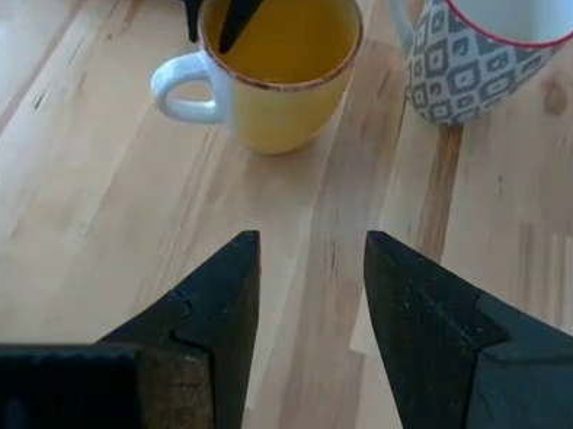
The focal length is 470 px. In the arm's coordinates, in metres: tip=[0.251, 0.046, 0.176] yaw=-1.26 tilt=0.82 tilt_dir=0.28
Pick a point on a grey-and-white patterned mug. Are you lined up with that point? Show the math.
Grey-and-white patterned mug: pixel (508, 5)
Spot straight below the gripper: (287, 346)
Error right in the picture ≈ 0.140 m
Error up in the picture ≈ 0.196 m
Picture right, in the arm's axes = (cos(yaw), sin(yaw)) = (cos(-1.26), sin(-1.26)) = (0.306, -0.952)
Picture up, in the arm's axes = (-sin(yaw), cos(yaw)) = (0.952, 0.306)
Move = error right × picture right + error up × picture up = 0.140 × (0.306, -0.952) + 0.196 × (0.952, 0.306) = (0.229, -0.073) m
New position = tip + move = (0.251, 0.046) + (0.229, -0.073) = (0.480, -0.027) m
Distance to move = √(0.229² + (-0.073)²) = 0.240 m
Lined up (within 0.02 m)? 0.240 ≥ 0.02, so no
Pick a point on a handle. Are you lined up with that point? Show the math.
Handle: pixel (183, 70)
Spot straight below the gripper: (287, 346)
Error right in the picture ≈ -0.057 m
Error up in the picture ≈ 0.130 m
Picture right, in the arm's axes = (cos(yaw), sin(yaw)) = (cos(-1.26), sin(-1.26)) = (0.306, -0.952)
Picture up, in the arm's axes = (-sin(yaw), cos(yaw)) = (0.952, 0.306)
Move = error right × picture right + error up × picture up = -0.057 × (0.306, -0.952) + 0.130 × (0.952, 0.306) = (0.106, 0.094) m
New position = tip + move = (0.251, 0.046) + (0.106, 0.094) = (0.357, 0.140) m
Distance to move = √(0.106² + 0.094²) = 0.142 m
Lined up (within 0.02 m)? 0.142 ≥ 0.02, so no
